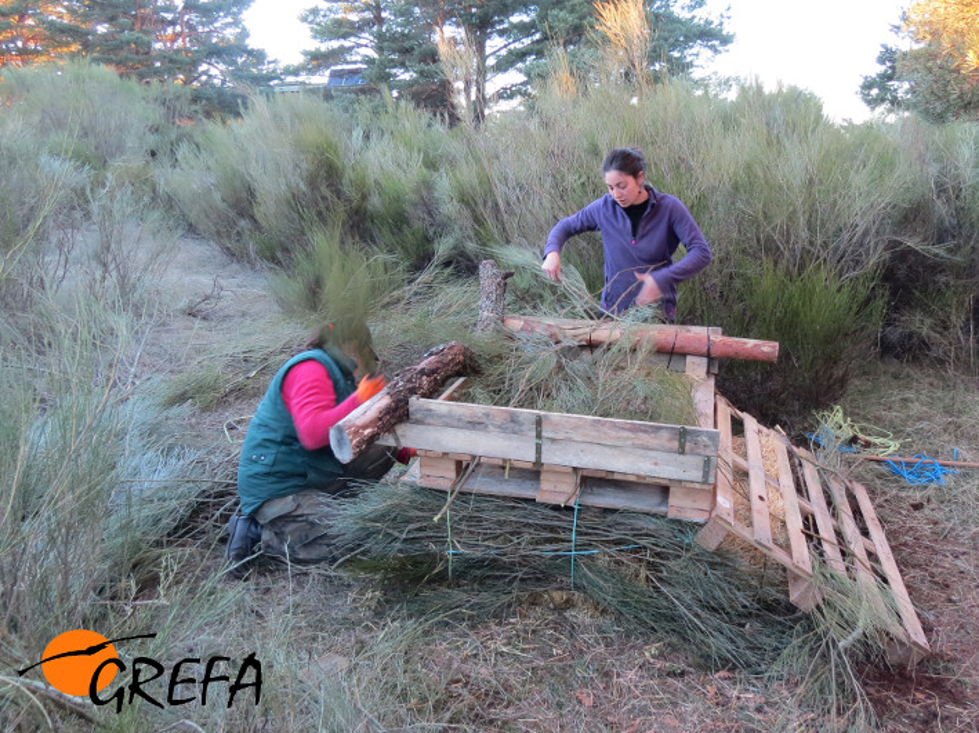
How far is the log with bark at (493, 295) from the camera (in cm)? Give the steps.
Opposite edges: (492, 259), (490, 330)
True span ≈ 38.7 cm
Span in pixels = √((492 - 490)² + (330 - 259)²) = 71 px
Focal length ≈ 670 px
Distance from the camera = focal length · true span / span in pixels = 670 · 38.7 / 71 = 365.2 cm
